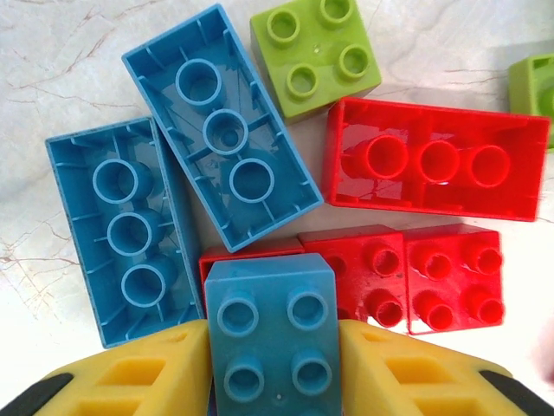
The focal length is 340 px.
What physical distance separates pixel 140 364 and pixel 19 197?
8.6 centimetres

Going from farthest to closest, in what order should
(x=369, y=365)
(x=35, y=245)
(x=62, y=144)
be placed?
(x=35, y=245), (x=62, y=144), (x=369, y=365)

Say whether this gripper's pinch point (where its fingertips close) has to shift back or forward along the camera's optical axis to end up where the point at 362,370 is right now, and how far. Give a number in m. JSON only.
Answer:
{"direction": "back", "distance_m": 0.024}

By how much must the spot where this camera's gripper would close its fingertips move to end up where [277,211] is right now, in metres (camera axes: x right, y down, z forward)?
(0.001, -0.035, 0.011)

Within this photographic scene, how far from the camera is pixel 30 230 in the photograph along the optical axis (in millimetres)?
119

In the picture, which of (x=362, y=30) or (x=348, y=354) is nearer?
(x=348, y=354)

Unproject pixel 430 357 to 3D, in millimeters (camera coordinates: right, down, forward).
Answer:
(32, 30, 68)

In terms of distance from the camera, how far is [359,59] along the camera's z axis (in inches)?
3.97

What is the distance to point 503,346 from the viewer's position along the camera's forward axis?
0.131 m

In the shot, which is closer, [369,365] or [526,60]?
[369,365]

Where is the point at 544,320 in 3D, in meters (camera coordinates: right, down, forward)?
(0.105, 0.043, 0.130)

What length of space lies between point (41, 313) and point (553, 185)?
0.195 metres

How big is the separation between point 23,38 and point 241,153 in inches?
3.39

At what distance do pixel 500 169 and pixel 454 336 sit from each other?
0.067 metres

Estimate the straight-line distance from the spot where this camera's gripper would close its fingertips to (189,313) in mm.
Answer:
30

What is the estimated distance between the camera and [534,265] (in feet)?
0.421

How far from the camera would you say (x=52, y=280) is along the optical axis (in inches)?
4.77

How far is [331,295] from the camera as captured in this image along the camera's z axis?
81mm

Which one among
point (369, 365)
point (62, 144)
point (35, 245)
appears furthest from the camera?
point (35, 245)

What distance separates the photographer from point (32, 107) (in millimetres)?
116

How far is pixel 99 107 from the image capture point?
0.383ft

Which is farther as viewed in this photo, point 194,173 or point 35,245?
point 35,245

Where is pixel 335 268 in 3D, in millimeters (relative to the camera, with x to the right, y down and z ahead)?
(20, 19, 107)

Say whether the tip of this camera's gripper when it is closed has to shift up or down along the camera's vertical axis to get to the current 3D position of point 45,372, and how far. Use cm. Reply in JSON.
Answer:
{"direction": "down", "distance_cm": 2.5}

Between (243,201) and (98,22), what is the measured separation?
0.268 ft

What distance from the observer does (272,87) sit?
103 mm

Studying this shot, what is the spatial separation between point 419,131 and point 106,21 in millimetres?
110
